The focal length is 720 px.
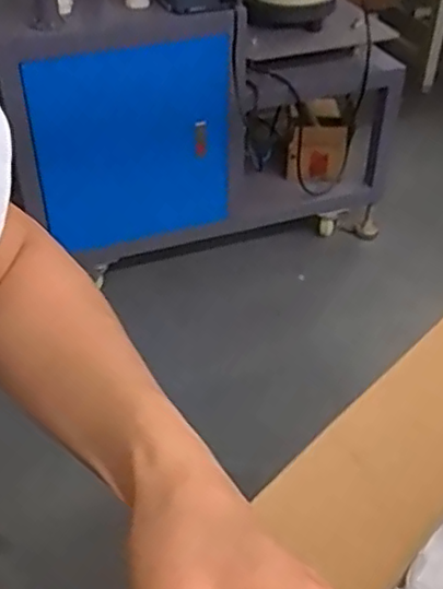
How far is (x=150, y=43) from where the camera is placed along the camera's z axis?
147.0 centimetres

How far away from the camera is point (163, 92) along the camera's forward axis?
151.7 cm

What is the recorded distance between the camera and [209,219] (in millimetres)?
1657

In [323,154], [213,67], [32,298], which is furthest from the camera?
[323,154]

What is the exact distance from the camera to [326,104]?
1993 millimetres

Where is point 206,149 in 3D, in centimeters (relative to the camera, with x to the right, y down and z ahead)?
(-3.4, -31.5, 154.9)

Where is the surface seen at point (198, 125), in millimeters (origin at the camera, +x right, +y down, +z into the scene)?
(-49, -361, 1521)

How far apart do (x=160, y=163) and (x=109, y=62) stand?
0.24 metres

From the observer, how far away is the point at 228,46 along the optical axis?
1422mm

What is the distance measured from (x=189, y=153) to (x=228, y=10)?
0.32 m

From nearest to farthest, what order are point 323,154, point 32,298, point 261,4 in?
point 32,298
point 261,4
point 323,154

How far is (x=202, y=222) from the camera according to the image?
5.470 ft

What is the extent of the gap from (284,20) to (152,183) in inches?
19.15

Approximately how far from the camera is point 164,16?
56.68 inches

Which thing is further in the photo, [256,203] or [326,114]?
[326,114]

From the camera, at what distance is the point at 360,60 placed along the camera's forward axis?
5.474 ft

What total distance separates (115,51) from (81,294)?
1.26 m

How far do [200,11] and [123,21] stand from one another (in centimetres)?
18.2

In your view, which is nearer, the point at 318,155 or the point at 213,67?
the point at 213,67

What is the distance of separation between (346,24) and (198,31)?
0.48 metres

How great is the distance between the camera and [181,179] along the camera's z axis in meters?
1.62

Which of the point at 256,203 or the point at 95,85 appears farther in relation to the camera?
the point at 256,203

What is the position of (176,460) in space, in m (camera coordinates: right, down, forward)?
(-0.016, 0.060, 0.260)
